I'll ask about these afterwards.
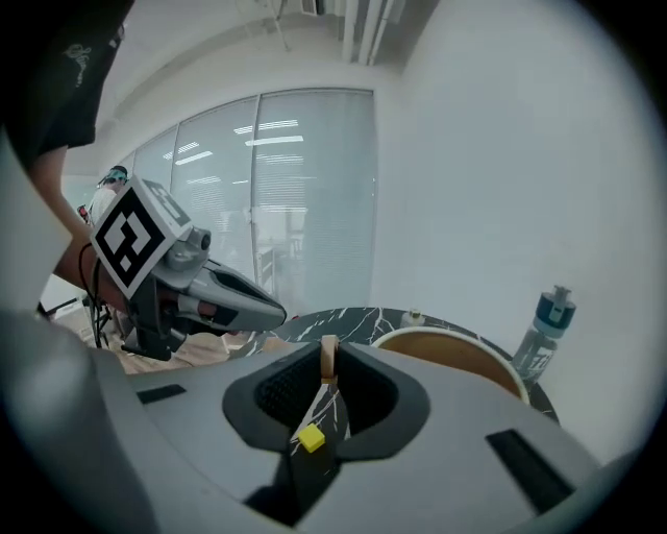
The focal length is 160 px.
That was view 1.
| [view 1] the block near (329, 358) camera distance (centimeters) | 10 |
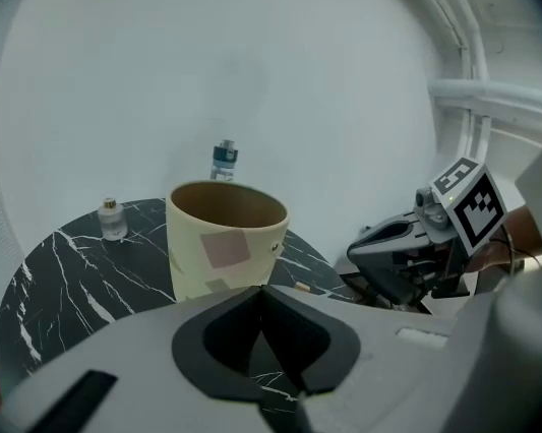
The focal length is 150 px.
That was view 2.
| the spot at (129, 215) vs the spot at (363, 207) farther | spot at (363, 207) |
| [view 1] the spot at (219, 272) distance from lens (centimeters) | 15 |
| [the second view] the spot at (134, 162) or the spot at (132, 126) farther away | spot at (134, 162) |
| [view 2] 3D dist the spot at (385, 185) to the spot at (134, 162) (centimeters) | 162 |
